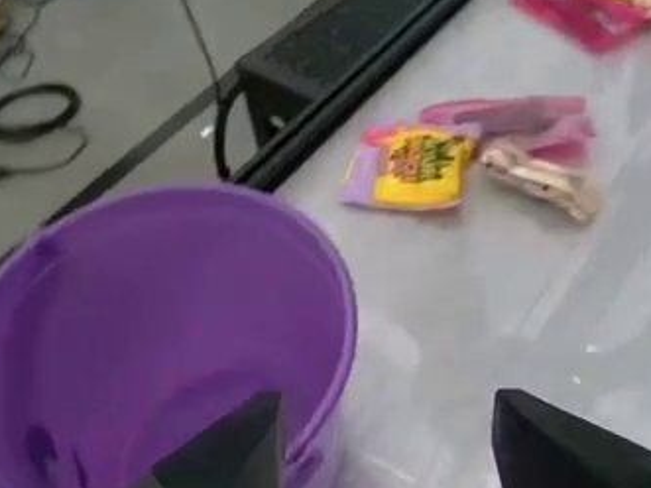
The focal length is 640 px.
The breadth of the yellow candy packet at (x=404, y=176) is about 3.1 in.
